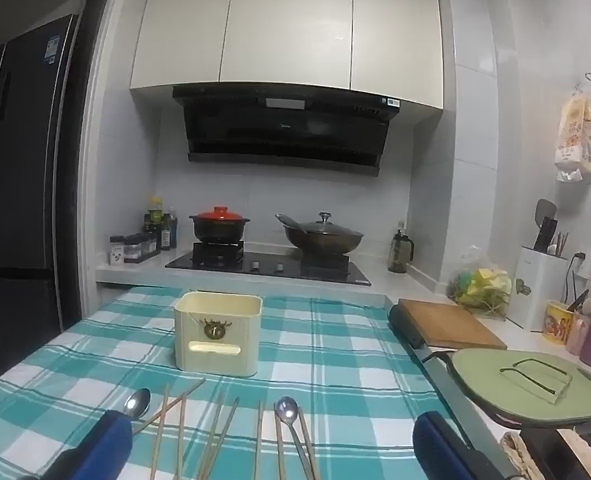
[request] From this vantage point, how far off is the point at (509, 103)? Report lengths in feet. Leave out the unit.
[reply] 3.4
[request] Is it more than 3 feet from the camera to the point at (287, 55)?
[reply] Yes.
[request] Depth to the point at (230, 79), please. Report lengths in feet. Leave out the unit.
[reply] 4.0
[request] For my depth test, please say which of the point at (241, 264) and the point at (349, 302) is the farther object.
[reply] point at (241, 264)
